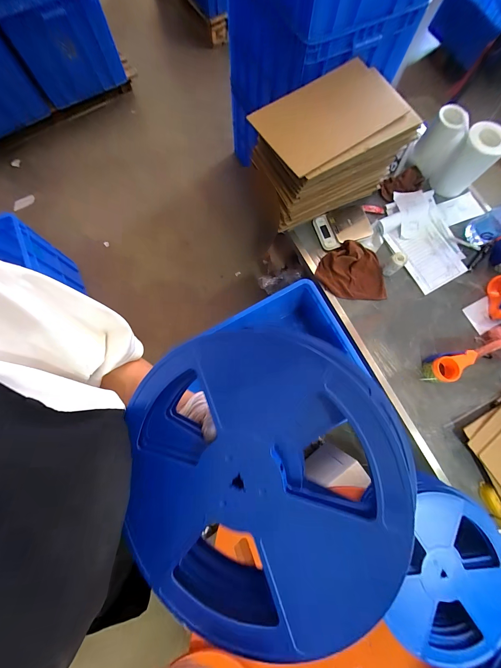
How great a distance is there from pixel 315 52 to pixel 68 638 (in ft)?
4.158

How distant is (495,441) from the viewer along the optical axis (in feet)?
2.557

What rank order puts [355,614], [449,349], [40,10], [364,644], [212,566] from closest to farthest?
[355,614]
[212,566]
[364,644]
[449,349]
[40,10]

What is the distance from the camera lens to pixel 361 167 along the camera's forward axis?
796mm

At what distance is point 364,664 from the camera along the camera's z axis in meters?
0.643

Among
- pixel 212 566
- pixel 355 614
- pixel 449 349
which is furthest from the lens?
pixel 449 349

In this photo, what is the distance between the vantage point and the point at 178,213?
159.9cm

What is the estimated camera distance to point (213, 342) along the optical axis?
0.292 metres

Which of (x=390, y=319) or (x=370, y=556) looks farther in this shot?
(x=390, y=319)

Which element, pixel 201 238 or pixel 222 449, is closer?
pixel 222 449

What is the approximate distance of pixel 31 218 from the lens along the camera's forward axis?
1.531 meters

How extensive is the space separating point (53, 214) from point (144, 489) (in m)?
1.935

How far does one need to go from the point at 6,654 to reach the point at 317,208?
104.6cm

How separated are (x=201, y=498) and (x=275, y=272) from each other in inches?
45.55

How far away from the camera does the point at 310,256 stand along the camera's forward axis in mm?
1007

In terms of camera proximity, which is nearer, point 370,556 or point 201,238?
point 370,556

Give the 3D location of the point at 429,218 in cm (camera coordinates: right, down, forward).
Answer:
(67.4, -43.7, 94.1)

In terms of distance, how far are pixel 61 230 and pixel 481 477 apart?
7.684 ft

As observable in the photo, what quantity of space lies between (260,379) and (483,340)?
0.998 m

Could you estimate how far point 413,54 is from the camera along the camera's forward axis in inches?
69.22

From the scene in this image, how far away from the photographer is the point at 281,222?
35.61 inches

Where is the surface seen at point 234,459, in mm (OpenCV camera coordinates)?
(-18, 137, 272)

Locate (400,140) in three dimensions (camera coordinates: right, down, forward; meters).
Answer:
(0.464, -0.599, 0.771)
